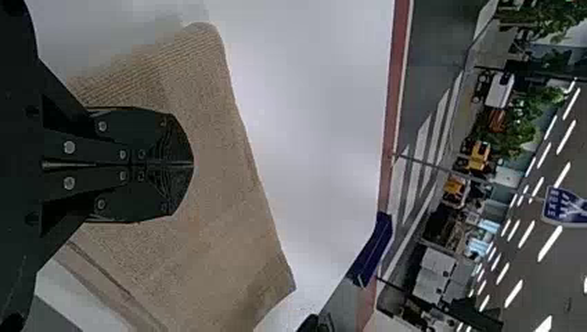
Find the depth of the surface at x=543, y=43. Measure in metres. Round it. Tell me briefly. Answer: Looks like 7.4 m.
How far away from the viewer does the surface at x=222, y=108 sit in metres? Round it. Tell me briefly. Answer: 0.3 m.
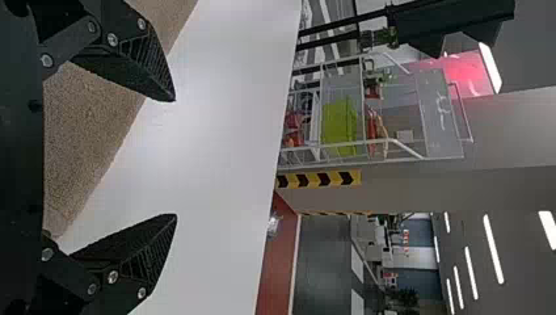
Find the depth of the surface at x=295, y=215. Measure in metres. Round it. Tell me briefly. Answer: Looks like 3.4 m.
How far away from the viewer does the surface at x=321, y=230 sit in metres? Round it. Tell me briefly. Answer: 4.4 m.
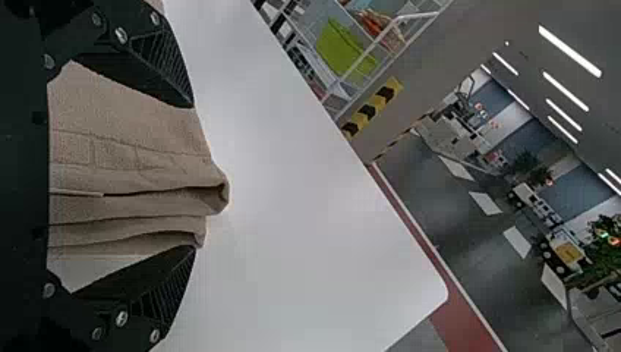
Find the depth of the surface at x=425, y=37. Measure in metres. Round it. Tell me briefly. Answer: Looks like 2.2 m.
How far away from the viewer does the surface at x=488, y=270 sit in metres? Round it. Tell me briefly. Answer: 3.7 m.
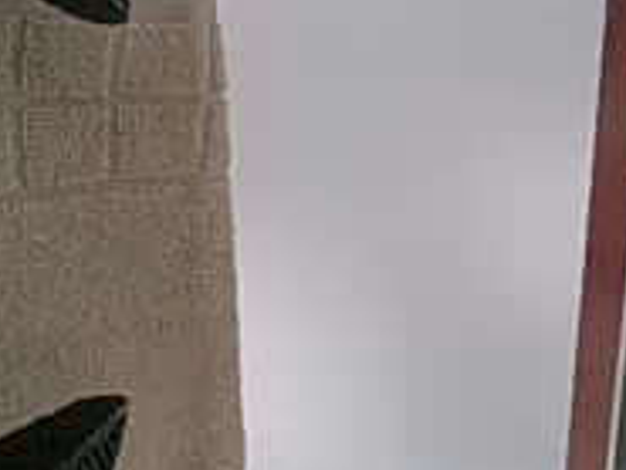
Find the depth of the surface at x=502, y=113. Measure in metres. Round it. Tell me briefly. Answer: Looks like 0.5 m.
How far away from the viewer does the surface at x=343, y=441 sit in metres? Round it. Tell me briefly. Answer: 0.4 m.
